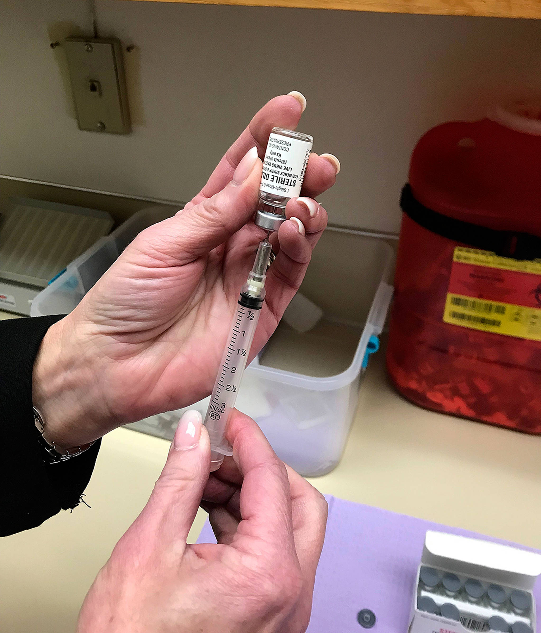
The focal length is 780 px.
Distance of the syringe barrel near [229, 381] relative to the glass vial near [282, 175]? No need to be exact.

8 cm

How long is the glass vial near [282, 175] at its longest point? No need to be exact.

3 cm

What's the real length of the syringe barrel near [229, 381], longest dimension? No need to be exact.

6 cm

